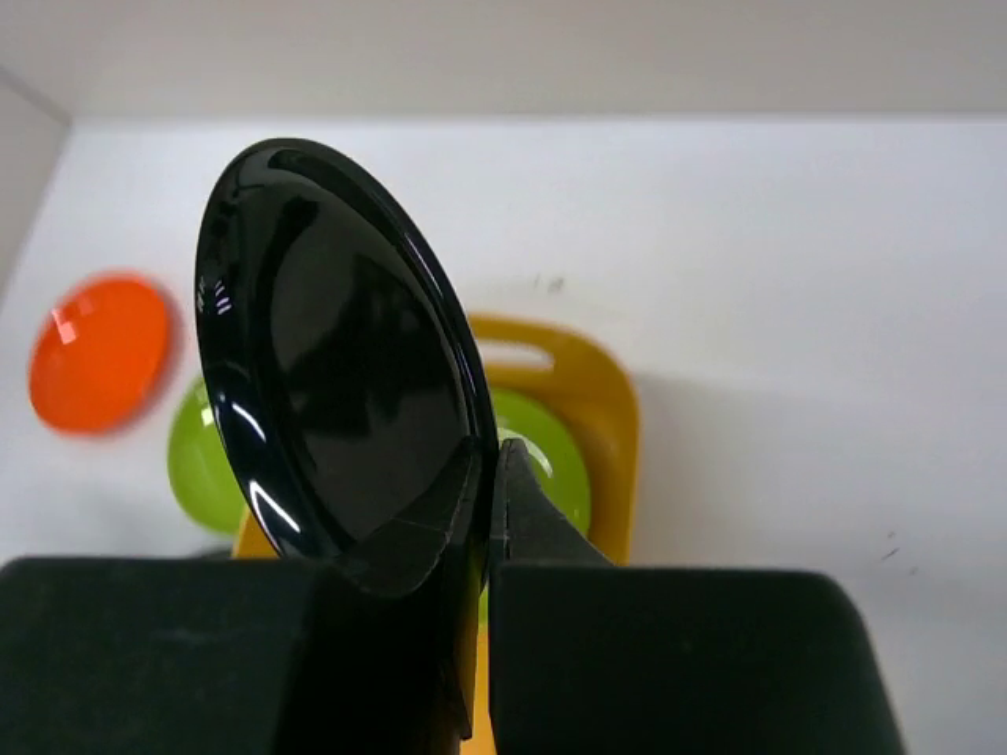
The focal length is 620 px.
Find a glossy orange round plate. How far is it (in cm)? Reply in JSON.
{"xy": [103, 345], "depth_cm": 54.8}
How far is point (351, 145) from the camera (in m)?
0.541
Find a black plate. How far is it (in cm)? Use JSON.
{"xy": [348, 389], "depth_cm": 17.0}
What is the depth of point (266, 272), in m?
0.173
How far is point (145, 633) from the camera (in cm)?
3.1
